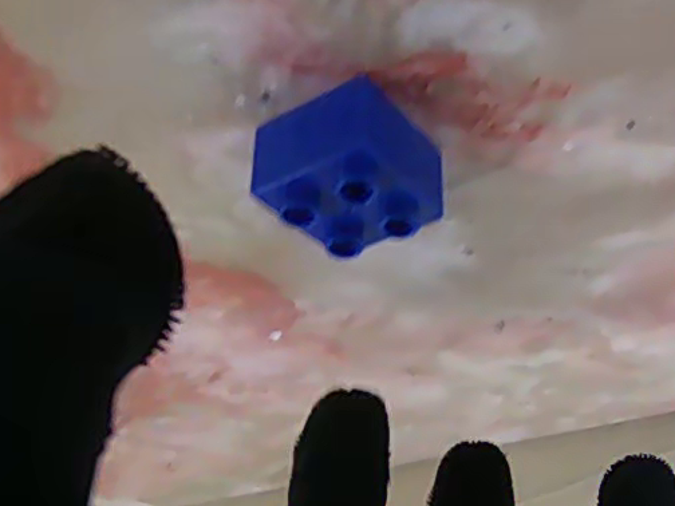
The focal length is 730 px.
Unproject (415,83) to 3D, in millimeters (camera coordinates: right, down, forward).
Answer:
(18, -38, 170)

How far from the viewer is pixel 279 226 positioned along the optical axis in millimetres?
217

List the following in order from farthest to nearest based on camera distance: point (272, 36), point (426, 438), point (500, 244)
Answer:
point (426, 438) → point (500, 244) → point (272, 36)

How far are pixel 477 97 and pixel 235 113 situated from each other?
5.6 centimetres

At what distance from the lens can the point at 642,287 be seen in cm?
24.3

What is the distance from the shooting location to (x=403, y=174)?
0.169 m

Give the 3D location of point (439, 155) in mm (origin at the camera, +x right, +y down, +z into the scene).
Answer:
(26, -24, 187)

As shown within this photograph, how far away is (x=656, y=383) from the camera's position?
0.314 meters

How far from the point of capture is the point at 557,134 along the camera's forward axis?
18.2cm

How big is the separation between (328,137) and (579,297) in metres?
0.129

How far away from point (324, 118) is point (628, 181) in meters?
0.087

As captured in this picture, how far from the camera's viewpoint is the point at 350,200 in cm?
16.9

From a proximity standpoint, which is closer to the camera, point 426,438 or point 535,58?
point 535,58

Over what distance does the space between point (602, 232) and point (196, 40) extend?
0.418 ft

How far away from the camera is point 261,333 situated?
27.4 centimetres

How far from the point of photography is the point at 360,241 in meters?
0.181

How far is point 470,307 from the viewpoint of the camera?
257 mm

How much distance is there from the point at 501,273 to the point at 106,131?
0.125 metres

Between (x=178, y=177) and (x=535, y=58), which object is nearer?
(x=535, y=58)

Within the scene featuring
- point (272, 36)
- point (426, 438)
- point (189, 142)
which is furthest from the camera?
point (426, 438)

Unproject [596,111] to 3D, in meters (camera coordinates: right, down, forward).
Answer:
(0.063, -0.034, 0.175)

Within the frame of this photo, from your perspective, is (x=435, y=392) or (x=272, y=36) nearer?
(x=272, y=36)
